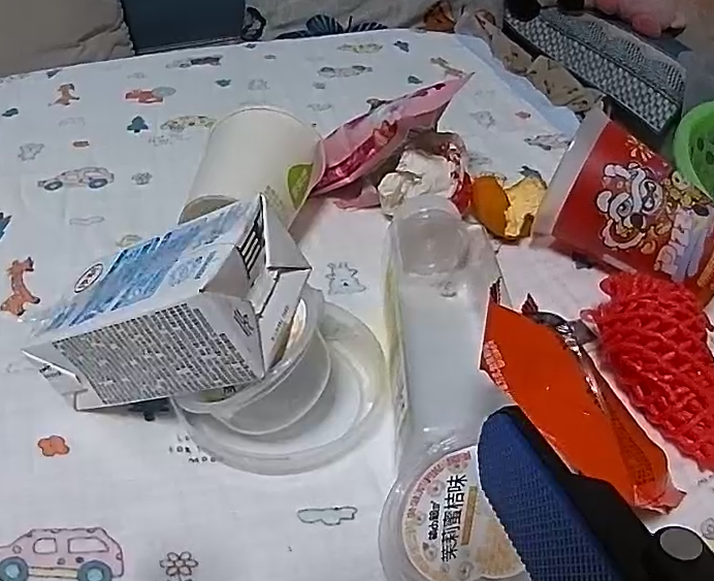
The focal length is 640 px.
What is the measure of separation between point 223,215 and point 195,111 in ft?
0.995

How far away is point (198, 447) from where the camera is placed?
25.5 centimetres

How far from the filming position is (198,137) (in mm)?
469

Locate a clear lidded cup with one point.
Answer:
(435, 430)

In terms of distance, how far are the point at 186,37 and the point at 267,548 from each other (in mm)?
1255

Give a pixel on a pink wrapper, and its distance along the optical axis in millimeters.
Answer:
[388, 137], 356 millimeters

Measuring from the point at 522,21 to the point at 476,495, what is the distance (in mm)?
1412

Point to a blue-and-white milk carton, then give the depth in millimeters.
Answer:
(172, 311), 204 millimeters

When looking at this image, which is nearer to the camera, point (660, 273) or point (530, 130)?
point (660, 273)

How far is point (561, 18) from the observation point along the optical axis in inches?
51.64

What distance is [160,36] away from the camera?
1.234 m

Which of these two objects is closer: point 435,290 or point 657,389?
point 657,389

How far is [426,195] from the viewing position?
1.138 ft

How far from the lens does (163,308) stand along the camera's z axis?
0.205 meters

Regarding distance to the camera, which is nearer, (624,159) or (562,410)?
(562,410)

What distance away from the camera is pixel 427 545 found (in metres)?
0.205

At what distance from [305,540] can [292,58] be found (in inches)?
20.21

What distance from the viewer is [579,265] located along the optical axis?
14.65 inches

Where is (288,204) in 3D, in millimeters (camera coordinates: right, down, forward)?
(-36, -45, 334)

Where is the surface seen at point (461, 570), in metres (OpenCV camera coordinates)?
(0.041, 0.099, 0.210)
